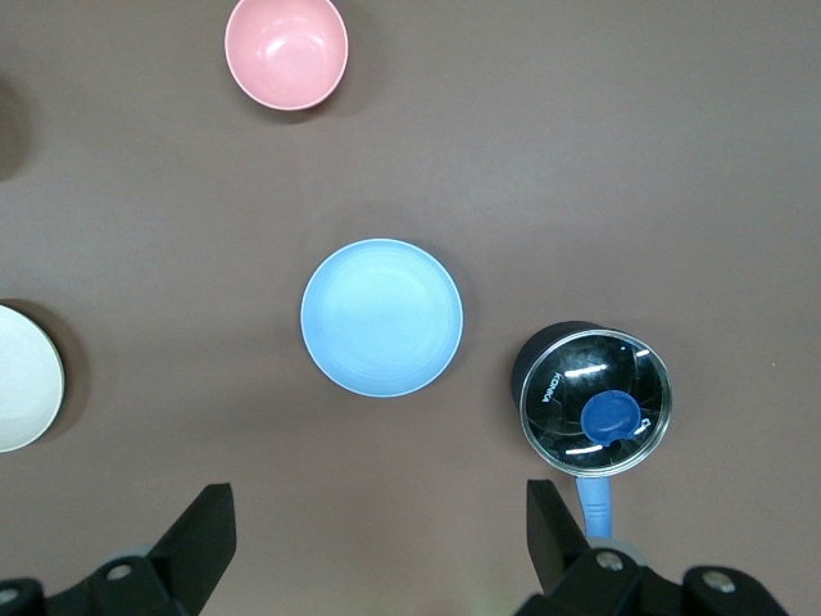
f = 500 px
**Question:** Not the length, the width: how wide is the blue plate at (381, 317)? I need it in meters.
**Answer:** I'd say 0.201 meters.

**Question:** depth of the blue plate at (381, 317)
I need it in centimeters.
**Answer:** Around 63.7 centimeters.

